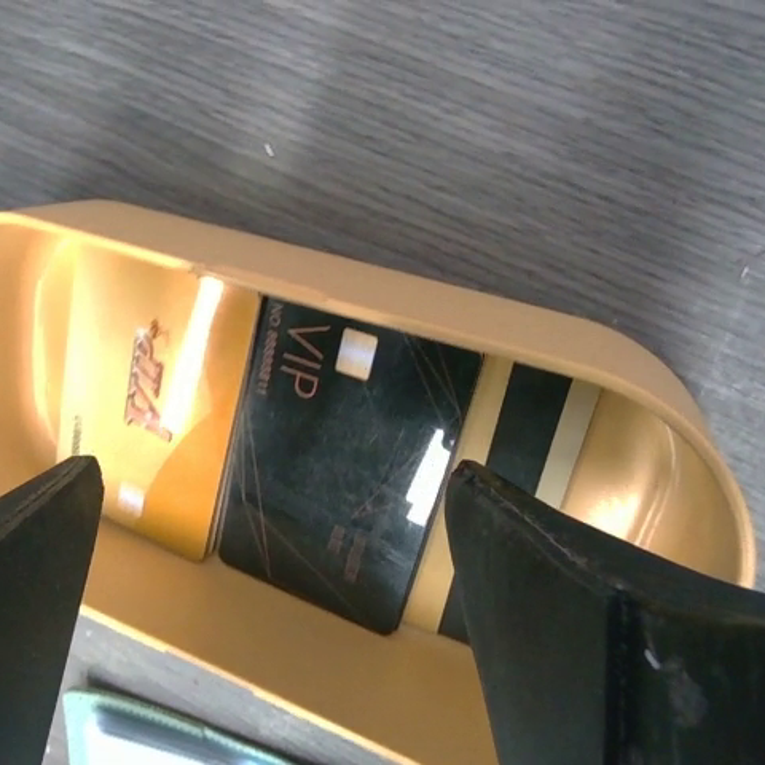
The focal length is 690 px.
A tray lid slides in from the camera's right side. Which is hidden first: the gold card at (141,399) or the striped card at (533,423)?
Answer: the striped card
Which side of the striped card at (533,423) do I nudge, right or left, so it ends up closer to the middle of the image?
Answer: right
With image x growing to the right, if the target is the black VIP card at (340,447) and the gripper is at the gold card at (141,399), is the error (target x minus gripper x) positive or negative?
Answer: positive
